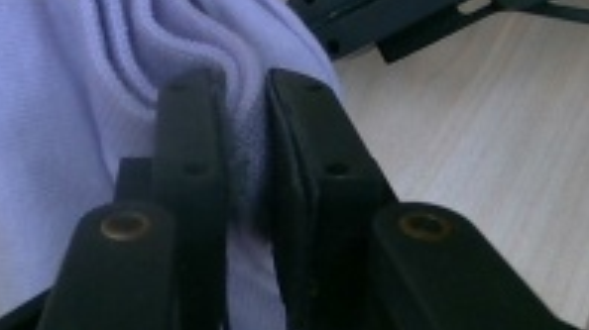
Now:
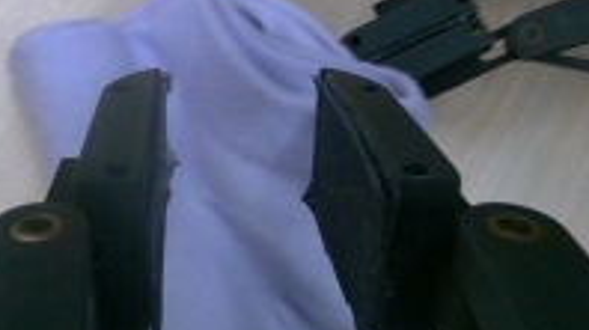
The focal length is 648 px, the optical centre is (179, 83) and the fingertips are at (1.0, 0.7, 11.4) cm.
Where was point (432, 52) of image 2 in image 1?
[401, 6]
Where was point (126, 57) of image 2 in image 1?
[45, 26]
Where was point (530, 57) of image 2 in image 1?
[518, 9]
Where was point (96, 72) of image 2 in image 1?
[9, 45]
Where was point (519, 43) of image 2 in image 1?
out of view
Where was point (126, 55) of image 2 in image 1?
[45, 22]
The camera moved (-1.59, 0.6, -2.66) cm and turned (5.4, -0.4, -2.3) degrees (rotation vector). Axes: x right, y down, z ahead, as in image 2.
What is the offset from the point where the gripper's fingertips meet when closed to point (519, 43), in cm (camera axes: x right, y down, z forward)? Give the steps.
Match in image 1: out of view, so can't triangulate
Estimated depth ≈ 13.3 cm
Right of the camera = (x - centre x) * depth / focal length = (519 - 179) * 13.3 / 648 = 7.0 cm
Down from the camera = (y - centre y) * depth / focal length = (43 - 83) * 13.3 / 648 = -0.8 cm
Offset = (right, down, depth) - fingertips = (7.0, -0.8, 13.3) - (1.0, 0.7, 11.4) = (6.0, -1.5, 1.9) cm
Would closing now pinch that exact spot? no
